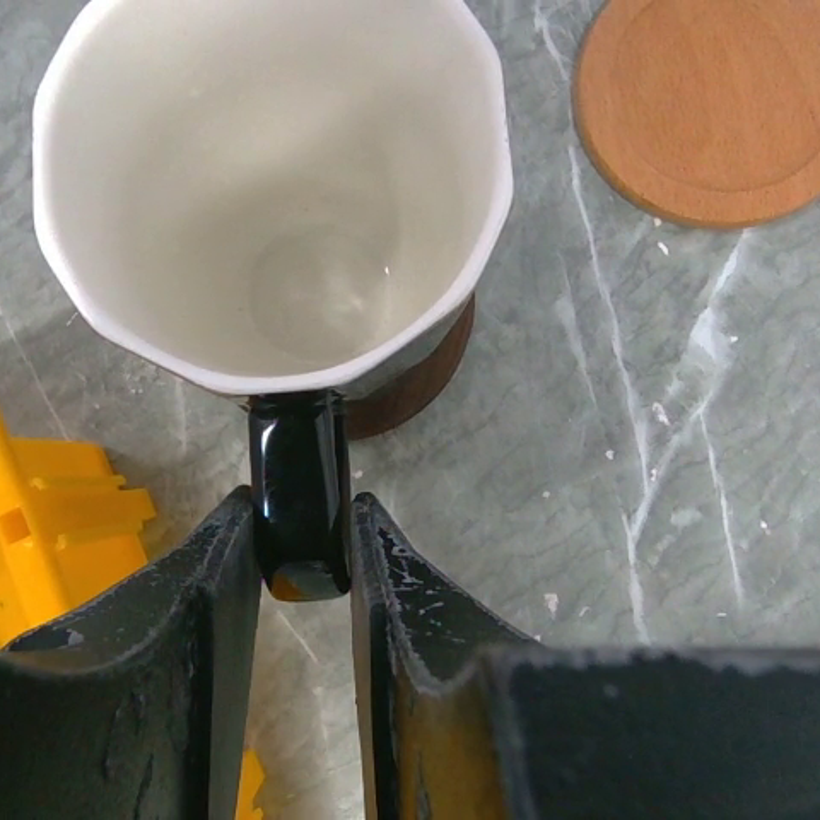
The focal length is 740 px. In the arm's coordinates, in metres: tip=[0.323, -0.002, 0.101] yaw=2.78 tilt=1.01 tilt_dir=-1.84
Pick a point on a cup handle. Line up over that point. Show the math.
Cup handle: at (294, 419)
Going straight down, the gripper lands at: (306, 501)
Offset right in the image ≈ -0.001 m
Offset up in the image ≈ 0.016 m
Image right, in the arm's axes = (cos(yaw), sin(yaw)) = (cos(2.78), sin(2.78)) = (-0.935, 0.354)
Image up, in the arm's axes = (-sin(yaw), cos(yaw)) = (-0.354, -0.935)
Move = offset right × image right + offset up × image up = -0.001 × (-0.935, 0.354) + 0.016 × (-0.354, -0.935) = (-0.005, -0.015) m
Target = tip + move = (0.323, -0.002) + (-0.005, -0.015) = (0.318, -0.017) m
Distance to move = √((-0.005)² + (-0.015)²) = 0.016 m
Lined up already (within 0.02 m)? 0.016 < 0.02, so yes
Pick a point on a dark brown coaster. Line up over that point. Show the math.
Dark brown coaster: at (366, 419)
Going straight down, the gripper lands at: (306, 501)
Offset right in the image ≈ 0.004 m
Offset up in the image ≈ 0.026 m
Image right, in the arm's axes = (cos(yaw), sin(yaw)) = (cos(2.78), sin(2.78)) = (-0.935, 0.354)
Image up, in the arm's axes = (-sin(yaw), cos(yaw)) = (-0.354, -0.935)
Move = offset right × image right + offset up × image up = 0.004 × (-0.935, 0.354) + 0.026 × (-0.354, -0.935) = (-0.013, -0.023) m
Target = tip + move = (0.323, -0.002) + (-0.013, -0.023) = (0.310, -0.025) m
Distance to move = √((-0.013)² + (-0.023)²) = 0.026 m
Lined up already (within 0.02 m)? 0.026 ≥ 0.02, so no
